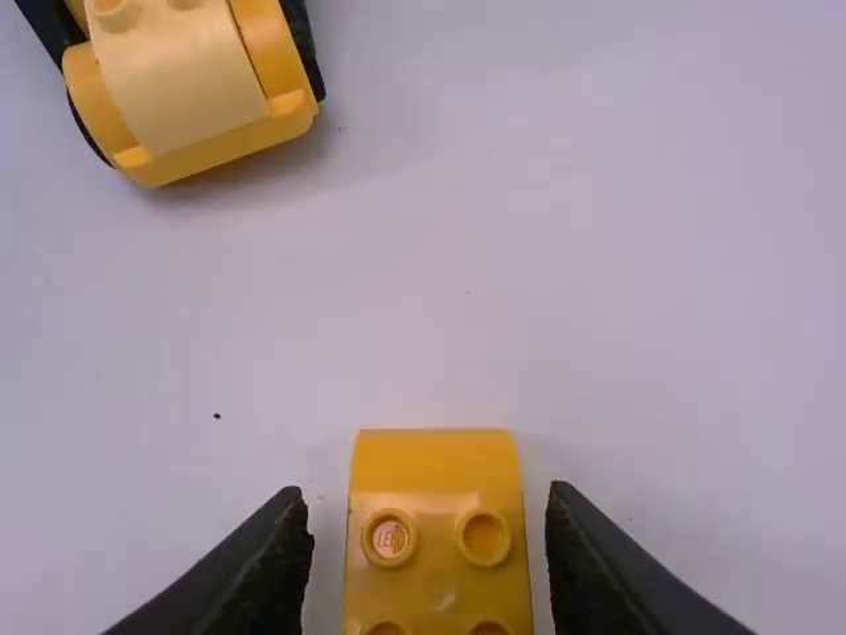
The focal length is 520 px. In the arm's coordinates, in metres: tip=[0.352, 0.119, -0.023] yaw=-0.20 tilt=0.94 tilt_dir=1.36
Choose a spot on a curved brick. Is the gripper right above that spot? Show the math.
Curved brick: at (436, 463)
Spot straight below the gripper: (428, 513)
Offset right in the image ~ 0.002 m
Offset up in the image ~ 0.007 m
Image right, in the arm's axes = (cos(yaw), sin(yaw)) = (cos(-0.20), sin(-0.20)) = (0.980, -0.199)
Image up, in the arm's axes = (-sin(yaw), cos(yaw)) = (0.199, 0.980)
Move = offset right * image right + offset up * image up = 0.002 * (0.980, -0.199) + 0.007 * (0.199, 0.980) = (0.003, 0.006) m
New position = tip + move = (0.352, 0.119) + (0.003, 0.006) = (0.355, 0.125) m
Distance to move = sqrt(0.003**2 + 0.006**2) = 0.007 m
Lined up (within 0.02 m)? 0.007 < 0.02, so yes
